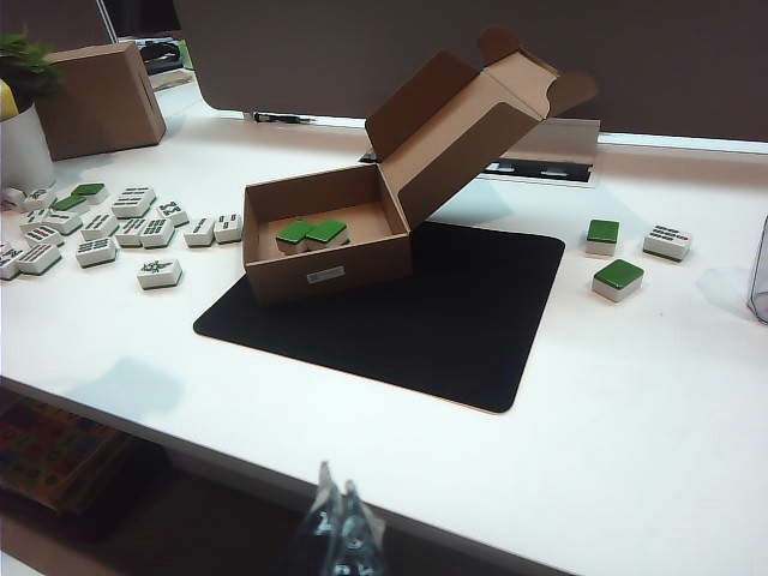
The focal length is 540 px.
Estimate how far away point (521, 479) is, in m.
0.430
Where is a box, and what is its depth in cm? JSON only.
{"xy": [454, 117], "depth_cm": 69.7}
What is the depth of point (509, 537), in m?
0.396
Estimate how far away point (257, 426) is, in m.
0.498
